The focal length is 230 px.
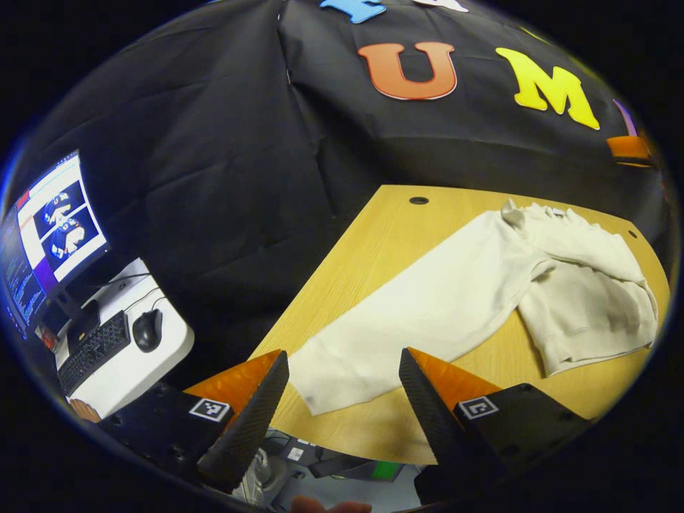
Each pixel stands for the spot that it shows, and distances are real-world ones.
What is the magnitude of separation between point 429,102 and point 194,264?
3.094ft

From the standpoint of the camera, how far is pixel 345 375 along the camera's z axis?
21.1cm

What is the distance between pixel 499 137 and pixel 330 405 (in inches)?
30.92

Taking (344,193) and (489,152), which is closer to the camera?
(489,152)

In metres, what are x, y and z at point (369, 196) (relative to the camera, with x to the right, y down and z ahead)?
(0.100, -0.252, 0.810)

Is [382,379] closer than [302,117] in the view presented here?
Yes

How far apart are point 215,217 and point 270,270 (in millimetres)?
298

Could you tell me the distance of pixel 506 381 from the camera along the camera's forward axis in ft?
0.516

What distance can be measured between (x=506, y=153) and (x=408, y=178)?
349 mm

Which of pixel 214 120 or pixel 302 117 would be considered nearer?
pixel 214 120

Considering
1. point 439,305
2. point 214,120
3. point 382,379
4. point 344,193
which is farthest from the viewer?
point 344,193

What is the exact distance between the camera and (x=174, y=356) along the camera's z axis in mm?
274

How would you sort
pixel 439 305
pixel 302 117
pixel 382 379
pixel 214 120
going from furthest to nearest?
pixel 302 117 → pixel 214 120 → pixel 439 305 → pixel 382 379

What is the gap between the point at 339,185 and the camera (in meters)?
0.796

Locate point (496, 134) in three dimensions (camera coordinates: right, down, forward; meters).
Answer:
(0.445, -0.409, 0.457)

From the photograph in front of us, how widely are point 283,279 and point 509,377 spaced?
0.804 meters

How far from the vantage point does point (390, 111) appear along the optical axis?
0.560 m

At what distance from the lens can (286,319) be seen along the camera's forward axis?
296 mm

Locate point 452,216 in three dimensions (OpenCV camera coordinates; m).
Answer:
(0.255, -0.105, 0.476)

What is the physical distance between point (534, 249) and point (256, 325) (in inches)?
38.02

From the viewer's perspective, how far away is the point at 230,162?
59.1 cm

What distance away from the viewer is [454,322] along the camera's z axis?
24.1 centimetres

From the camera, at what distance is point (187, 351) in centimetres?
29.8
